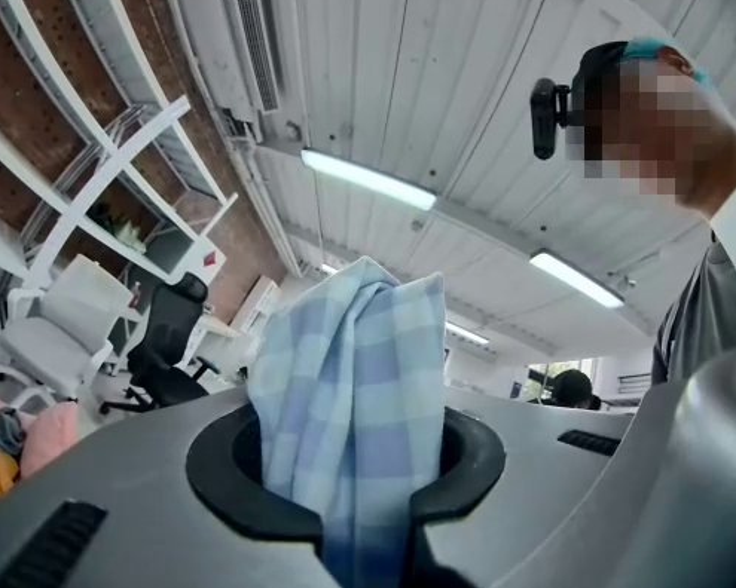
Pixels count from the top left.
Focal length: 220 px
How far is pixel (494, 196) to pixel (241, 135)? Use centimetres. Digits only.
264.6
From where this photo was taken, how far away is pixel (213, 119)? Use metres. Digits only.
1.634
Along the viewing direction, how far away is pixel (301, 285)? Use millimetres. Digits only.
5809
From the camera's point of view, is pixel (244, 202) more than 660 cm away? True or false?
False.
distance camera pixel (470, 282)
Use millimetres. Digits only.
3375
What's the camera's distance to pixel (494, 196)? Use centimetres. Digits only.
187.2
